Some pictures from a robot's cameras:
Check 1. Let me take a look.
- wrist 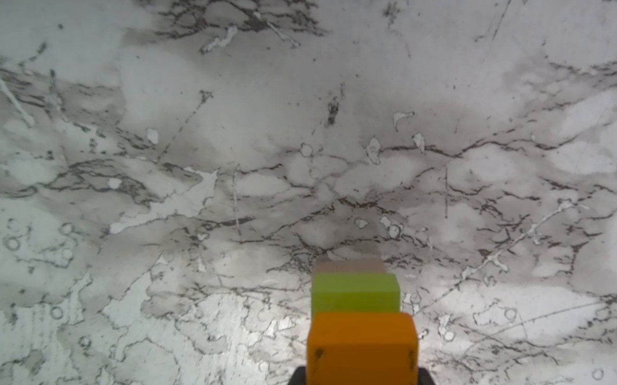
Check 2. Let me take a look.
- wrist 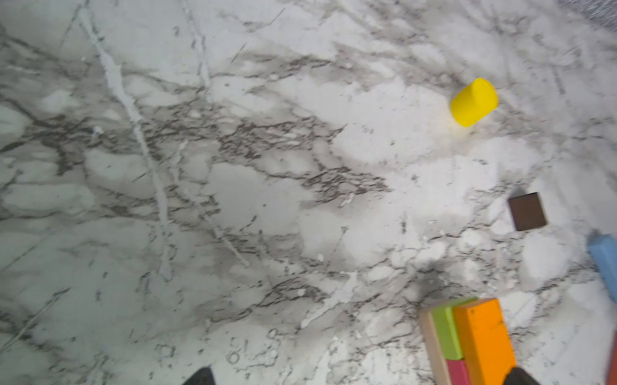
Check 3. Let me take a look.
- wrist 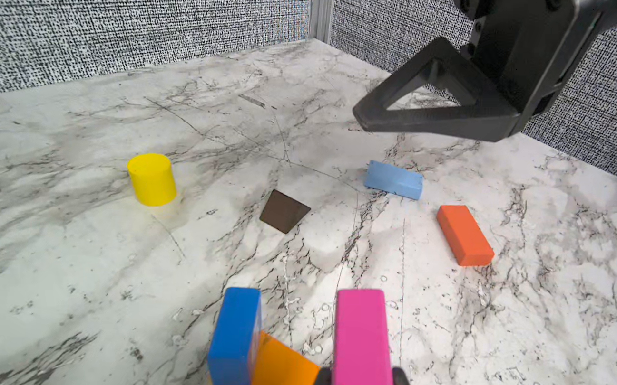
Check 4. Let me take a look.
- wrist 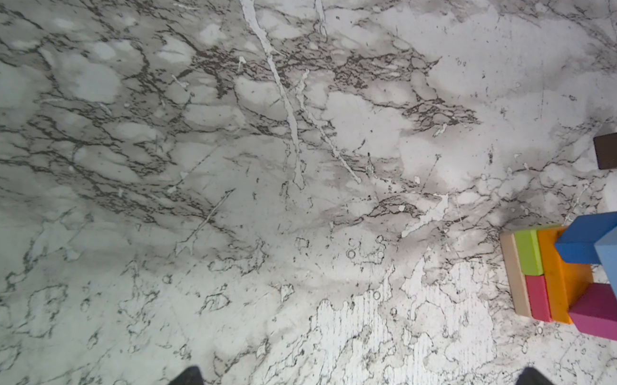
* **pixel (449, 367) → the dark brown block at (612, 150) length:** 238 mm.
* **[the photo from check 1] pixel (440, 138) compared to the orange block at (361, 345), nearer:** The orange block at (361, 345).
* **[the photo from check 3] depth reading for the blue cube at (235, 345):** 129 mm.
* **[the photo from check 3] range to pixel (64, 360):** 196 mm.
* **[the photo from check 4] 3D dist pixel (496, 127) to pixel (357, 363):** 200 mm.
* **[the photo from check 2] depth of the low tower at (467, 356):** 175 mm.
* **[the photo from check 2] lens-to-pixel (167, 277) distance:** 179 mm.
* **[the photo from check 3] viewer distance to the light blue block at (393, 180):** 320 mm.
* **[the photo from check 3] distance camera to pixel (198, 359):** 197 mm.
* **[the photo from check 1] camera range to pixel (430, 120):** 123 mm.
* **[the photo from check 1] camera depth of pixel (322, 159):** 130 mm.
